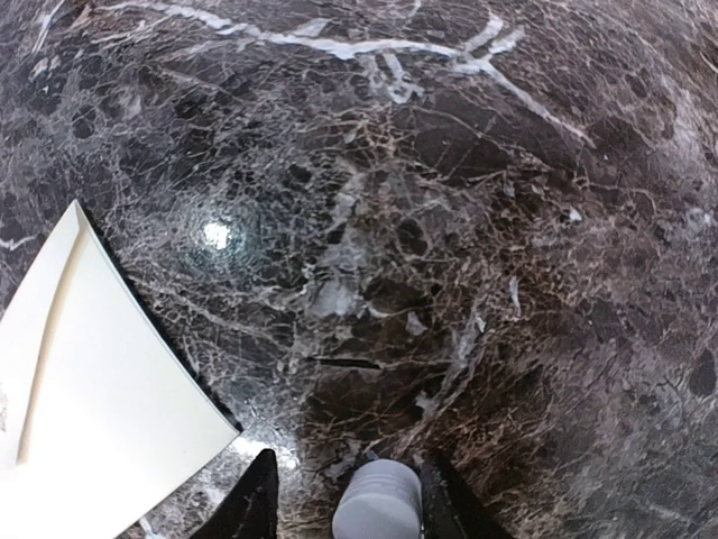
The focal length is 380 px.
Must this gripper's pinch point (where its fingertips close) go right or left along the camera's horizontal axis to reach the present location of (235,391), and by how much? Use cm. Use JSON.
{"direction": "left", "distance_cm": 3.6}

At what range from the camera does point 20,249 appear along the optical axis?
0.429 feet

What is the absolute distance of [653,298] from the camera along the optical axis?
98 mm

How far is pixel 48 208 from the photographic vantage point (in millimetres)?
129

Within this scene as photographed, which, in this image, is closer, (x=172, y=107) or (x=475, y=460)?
(x=475, y=460)

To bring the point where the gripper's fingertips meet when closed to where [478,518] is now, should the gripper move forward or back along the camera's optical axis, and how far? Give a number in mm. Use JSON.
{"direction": "back", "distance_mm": 33}

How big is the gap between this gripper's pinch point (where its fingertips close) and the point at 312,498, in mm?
27

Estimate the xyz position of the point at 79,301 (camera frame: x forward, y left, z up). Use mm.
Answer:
(120, 102, -12)

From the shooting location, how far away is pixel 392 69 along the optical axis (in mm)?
114

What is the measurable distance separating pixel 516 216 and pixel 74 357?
0.163 meters

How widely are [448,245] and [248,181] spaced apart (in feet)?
0.212

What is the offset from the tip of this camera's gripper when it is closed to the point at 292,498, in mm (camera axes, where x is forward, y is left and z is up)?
(14, 18, -21)

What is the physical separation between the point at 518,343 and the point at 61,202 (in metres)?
0.179

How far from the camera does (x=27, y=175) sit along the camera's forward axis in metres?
0.134

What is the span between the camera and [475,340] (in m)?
0.105

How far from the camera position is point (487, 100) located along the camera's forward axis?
0.109 meters

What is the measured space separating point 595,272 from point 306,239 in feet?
0.292

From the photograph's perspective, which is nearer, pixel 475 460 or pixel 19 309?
pixel 475 460

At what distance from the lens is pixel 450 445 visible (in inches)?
4.06

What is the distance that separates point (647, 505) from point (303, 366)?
5.31 inches

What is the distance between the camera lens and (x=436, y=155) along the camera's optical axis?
110mm

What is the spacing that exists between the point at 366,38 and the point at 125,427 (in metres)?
0.161

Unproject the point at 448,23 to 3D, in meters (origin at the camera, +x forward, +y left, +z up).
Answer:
(0.113, -0.035, 0.087)

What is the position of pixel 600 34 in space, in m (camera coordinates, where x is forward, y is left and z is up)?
(0.105, -0.096, 0.090)
